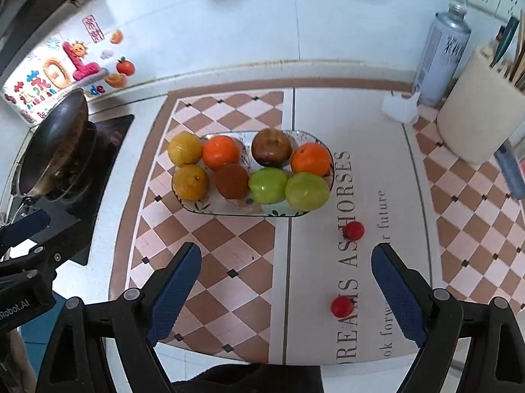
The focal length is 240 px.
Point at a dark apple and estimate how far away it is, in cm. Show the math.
Position in the image: (271, 147)
Edges: (253, 138), (290, 157)
Apparent size = sqrt((290 - 253)**2 + (157 - 138)**2) = 42 px
Actual size ~ 6.6 cm
Depth = focal length * actual size / apparent size = 240 * 6.6 / 42 = 37.7 cm
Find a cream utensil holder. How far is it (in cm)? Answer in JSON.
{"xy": [481, 112], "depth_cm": 28.6}
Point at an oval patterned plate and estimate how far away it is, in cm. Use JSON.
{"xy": [206, 206], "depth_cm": 36.7}
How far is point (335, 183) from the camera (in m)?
0.387
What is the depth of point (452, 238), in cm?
32.0
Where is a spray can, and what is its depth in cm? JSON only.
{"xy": [442, 55], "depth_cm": 33.3}
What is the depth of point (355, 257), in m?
0.328
